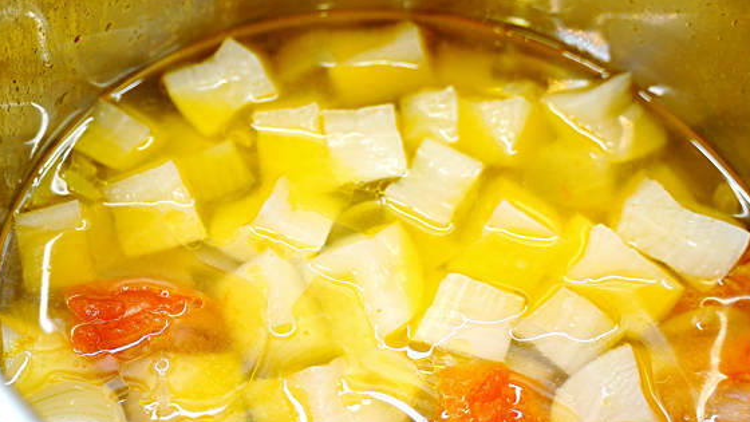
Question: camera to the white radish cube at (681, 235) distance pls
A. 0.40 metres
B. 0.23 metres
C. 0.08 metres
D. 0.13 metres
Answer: A

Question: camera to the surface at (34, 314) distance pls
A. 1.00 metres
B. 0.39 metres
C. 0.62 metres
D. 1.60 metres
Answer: B

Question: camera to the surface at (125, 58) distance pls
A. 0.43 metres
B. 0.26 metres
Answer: A

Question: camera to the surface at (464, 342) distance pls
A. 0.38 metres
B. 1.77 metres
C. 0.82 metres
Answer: A

